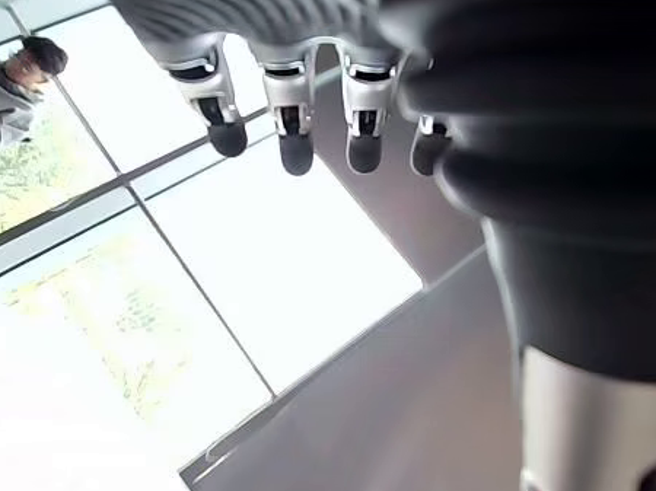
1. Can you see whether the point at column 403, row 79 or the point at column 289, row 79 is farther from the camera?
Of the point at column 403, row 79 and the point at column 289, row 79, the camera is farther from the point at column 289, row 79.
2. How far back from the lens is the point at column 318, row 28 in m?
The point at column 318, row 28 is at a depth of 0.090 metres.
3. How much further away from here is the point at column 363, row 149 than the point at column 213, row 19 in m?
The point at column 363, row 149 sits deeper in the scene than the point at column 213, row 19, by 0.107 metres.
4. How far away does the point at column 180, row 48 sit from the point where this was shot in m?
The camera is separated from the point at column 180, row 48 by 0.109 metres.
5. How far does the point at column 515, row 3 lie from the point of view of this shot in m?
The scene depth at the point at column 515, row 3 is 0.053 metres.
